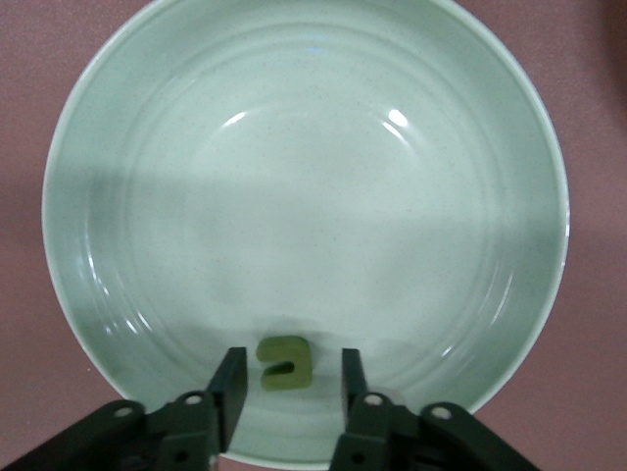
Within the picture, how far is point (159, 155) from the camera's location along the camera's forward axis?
6.12 inches

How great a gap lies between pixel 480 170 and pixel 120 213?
15.1 cm

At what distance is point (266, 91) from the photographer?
0.150 metres

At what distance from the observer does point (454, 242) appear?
0.536ft

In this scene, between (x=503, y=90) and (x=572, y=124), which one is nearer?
(x=503, y=90)

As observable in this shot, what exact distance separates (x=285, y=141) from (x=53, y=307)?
136 millimetres

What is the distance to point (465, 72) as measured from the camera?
5.39 inches

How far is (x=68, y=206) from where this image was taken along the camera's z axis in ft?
0.474

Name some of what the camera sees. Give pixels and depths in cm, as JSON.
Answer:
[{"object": "green plate", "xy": [304, 128], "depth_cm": 15.3}]

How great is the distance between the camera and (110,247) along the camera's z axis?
0.160 m

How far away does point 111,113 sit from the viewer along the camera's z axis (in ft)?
0.459

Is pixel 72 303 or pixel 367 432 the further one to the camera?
pixel 72 303

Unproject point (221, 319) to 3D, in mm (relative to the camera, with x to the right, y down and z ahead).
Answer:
(-44, 37, 175)

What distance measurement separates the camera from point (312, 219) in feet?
0.535

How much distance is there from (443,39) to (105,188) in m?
0.141

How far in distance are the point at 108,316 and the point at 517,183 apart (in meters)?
0.176

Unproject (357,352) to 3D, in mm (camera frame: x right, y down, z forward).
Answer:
(17, 46, 155)

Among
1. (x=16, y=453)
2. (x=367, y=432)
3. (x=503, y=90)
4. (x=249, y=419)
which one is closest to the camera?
(x=367, y=432)
